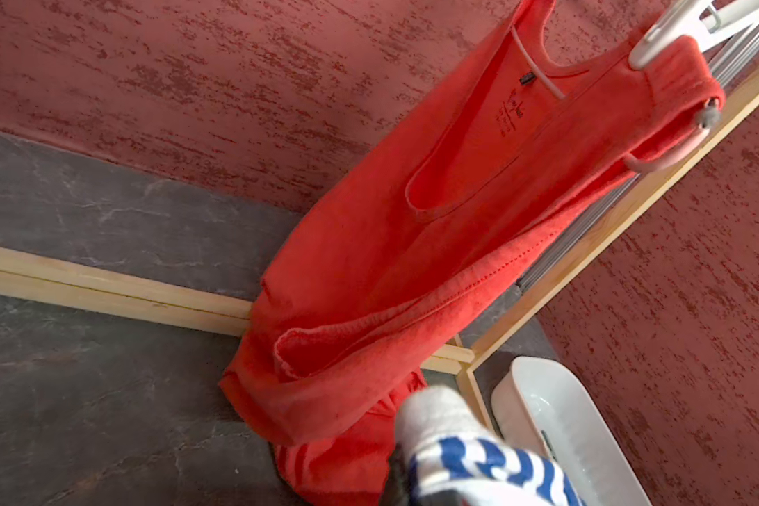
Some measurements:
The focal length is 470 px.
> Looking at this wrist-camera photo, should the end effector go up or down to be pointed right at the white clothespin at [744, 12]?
Up.
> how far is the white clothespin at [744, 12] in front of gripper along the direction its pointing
13.8 cm.
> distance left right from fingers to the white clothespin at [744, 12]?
13.0 cm right.
